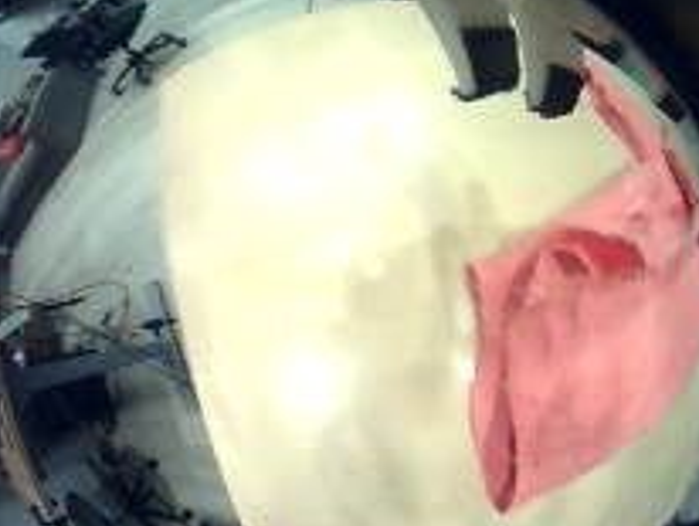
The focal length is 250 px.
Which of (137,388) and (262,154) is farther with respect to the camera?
(137,388)

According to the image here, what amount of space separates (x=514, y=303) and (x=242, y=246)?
0.196 metres

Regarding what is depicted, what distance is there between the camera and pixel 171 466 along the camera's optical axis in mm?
856

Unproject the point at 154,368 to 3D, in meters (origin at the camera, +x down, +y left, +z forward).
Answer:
(0.448, 0.949, 0.932)

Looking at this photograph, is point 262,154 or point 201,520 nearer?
point 262,154

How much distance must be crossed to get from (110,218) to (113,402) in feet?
3.725

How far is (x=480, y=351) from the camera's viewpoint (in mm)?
159

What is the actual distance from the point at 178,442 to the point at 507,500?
1.455 m

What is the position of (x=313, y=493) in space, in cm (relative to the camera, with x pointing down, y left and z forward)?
(18.8, 2.3, 15.0)

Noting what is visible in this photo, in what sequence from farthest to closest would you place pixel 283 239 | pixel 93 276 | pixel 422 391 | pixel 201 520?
pixel 93 276, pixel 201 520, pixel 283 239, pixel 422 391

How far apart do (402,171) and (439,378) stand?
0.483 feet

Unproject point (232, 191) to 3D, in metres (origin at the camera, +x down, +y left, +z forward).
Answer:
(-0.064, 0.093, 0.205)

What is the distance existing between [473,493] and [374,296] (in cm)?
17.8

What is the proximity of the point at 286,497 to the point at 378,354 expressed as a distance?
0.155 metres

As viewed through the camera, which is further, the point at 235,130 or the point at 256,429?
the point at 235,130

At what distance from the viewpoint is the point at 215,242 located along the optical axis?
199 millimetres

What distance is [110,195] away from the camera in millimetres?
1180

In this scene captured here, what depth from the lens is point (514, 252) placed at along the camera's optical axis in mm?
159

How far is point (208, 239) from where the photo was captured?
20.1 cm

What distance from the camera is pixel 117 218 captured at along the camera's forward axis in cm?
113.5

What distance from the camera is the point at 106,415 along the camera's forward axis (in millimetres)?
948

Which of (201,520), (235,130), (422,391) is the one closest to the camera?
(422,391)

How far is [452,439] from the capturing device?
5.90 inches
